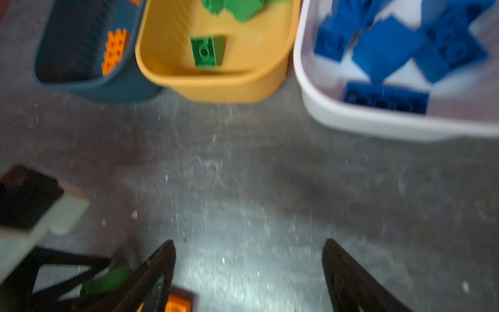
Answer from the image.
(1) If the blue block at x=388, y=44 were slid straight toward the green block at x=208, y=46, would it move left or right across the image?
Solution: left
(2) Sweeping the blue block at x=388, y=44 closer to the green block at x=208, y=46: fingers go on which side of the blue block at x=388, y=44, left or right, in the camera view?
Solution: right
